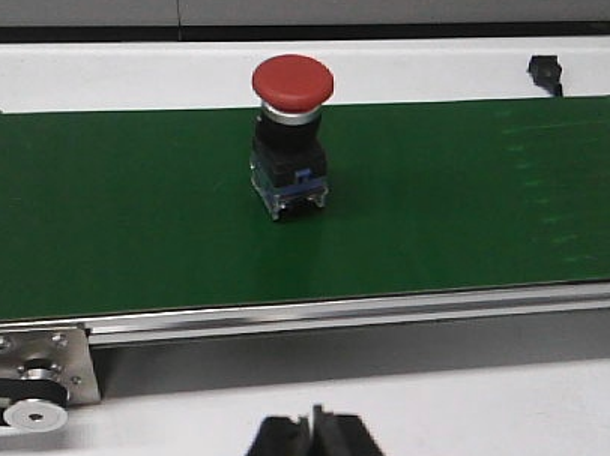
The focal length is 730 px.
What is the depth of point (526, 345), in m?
0.430
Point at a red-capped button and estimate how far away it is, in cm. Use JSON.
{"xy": [290, 81], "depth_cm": 33.2}
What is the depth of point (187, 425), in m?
0.385
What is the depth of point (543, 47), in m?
0.623
